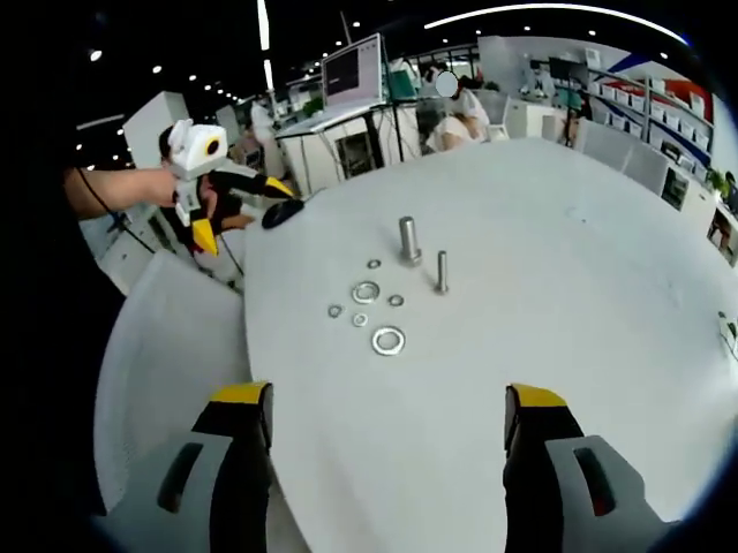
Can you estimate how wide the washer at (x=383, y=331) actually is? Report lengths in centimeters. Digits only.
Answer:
3.6
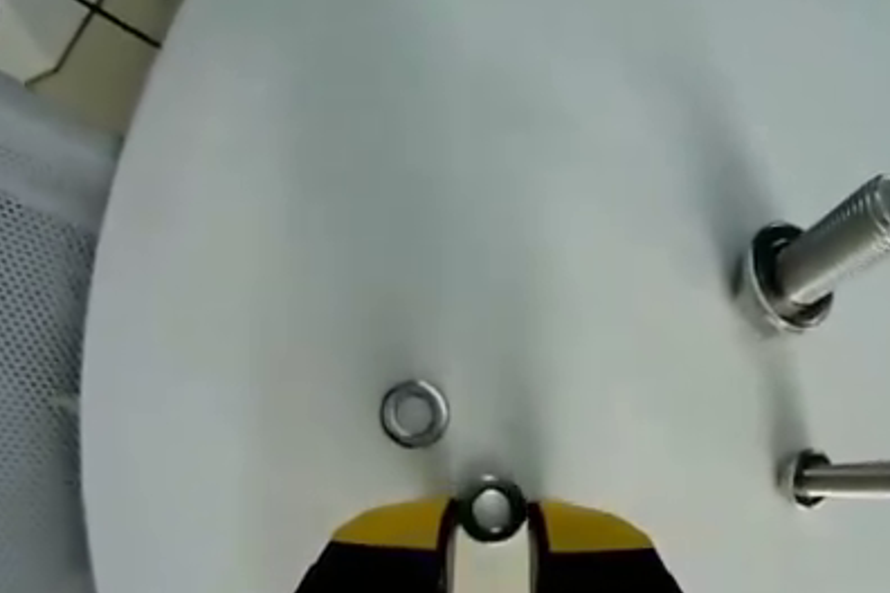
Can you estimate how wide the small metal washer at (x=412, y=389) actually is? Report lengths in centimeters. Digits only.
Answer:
1.9
